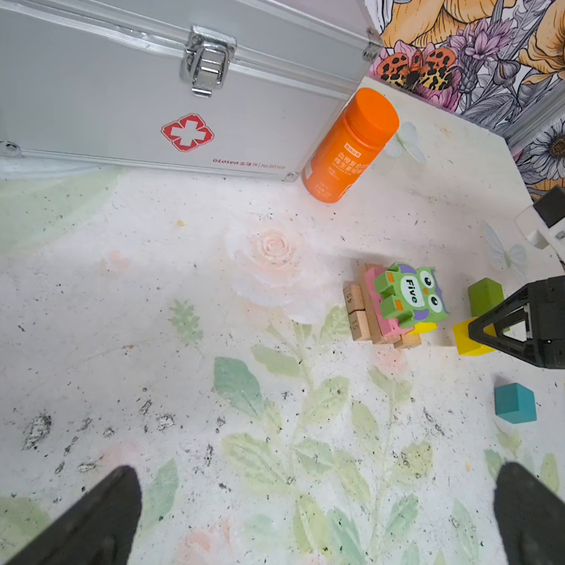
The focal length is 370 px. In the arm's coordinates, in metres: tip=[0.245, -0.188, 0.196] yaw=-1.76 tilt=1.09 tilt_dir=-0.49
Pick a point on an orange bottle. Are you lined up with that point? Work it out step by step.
Orange bottle: pixel (363, 129)
Spot straight below the gripper: (174, 507)
Offset right in the image ≈ 0.094 m
Offset up in the image ≈ 0.279 m
Image right, in the arm's axes = (cos(yaw), sin(yaw)) = (cos(-1.76), sin(-1.76)) = (-0.188, -0.982)
Image up, in the arm's axes = (-sin(yaw), cos(yaw)) = (0.982, -0.188)
Move = offset right × image right + offset up × image up = 0.094 × (-0.188, -0.982) + 0.279 × (0.982, -0.188) = (0.256, -0.145) m
New position = tip + move = (0.245, -0.188) + (0.256, -0.145) = (0.501, -0.333) m
Length of the move = √(0.256² + (-0.145)²) = 0.294 m
Lined up (within 0.02 m)? 0.294 ≥ 0.02, so no
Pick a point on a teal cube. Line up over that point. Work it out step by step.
Teal cube: pixel (515, 401)
Spot straight below the gripper: (174, 507)
Offset right in the image ≈ 0.334 m
Offset up in the image ≈ 0.094 m
Image right, in the arm's axes = (cos(yaw), sin(yaw)) = (cos(-1.76), sin(-1.76)) = (-0.188, -0.982)
Image up, in the arm's axes = (-sin(yaw), cos(yaw)) = (0.982, -0.188)
Move = offset right × image right + offset up × image up = 0.334 × (-0.188, -0.982) + 0.094 × (0.982, -0.188) = (0.030, -0.346) m
New position = tip + move = (0.245, -0.188) + (0.030, -0.346) = (0.275, -0.534) m
Length of the move = √(0.030² + (-0.346)²) = 0.347 m
Lined up before moving (within 0.02 m)? 0.347 ≥ 0.02, so no
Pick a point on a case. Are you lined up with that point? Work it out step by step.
Case: pixel (204, 68)
Spot straight below the gripper: (174, 507)
Offset right in the image ≈ -0.048 m (measured in the arm's xy plane; from this camera angle, the point appears right of the landing spot)
Offset up in the image ≈ 0.234 m
Image right, in the arm's axes = (cos(yaw), sin(yaw)) = (cos(-1.76), sin(-1.76)) = (-0.188, -0.982)
Image up, in the arm's axes = (-sin(yaw), cos(yaw)) = (0.982, -0.188)
Move = offset right × image right + offset up × image up = -0.048 × (-0.188, -0.982) + 0.234 × (0.982, -0.188) = (0.239, 0.003) m
New position = tip + move = (0.245, -0.188) + (0.239, 0.003) = (0.484, -0.185) m
Length of the move = √(0.239² + 0.003²) = 0.239 m
Lined up (within 0.02 m)? 0.239 ≥ 0.02, so no
